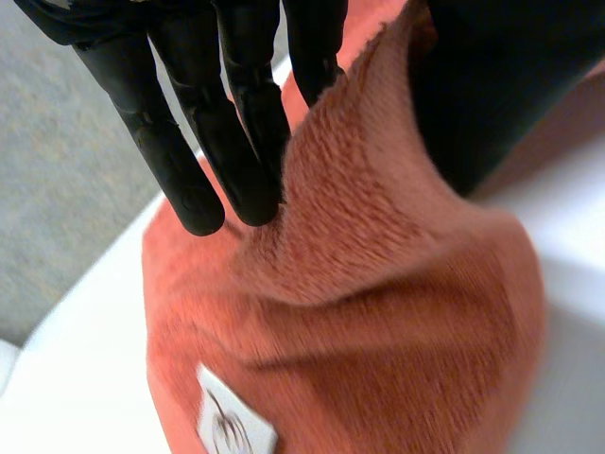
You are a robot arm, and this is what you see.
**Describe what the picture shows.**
Black robotic fingers are holding a fold of fuzzy orange-red cloth with a white tag, above a white surface with a grey floor beyond.

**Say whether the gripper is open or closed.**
Closed on the cloth.

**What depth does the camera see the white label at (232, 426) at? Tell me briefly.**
The white label at (232, 426) sits about 5.2 inches away.

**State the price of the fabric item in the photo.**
Can't tell from the photo.

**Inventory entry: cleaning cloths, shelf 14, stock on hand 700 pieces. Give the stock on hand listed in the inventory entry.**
700 pieces

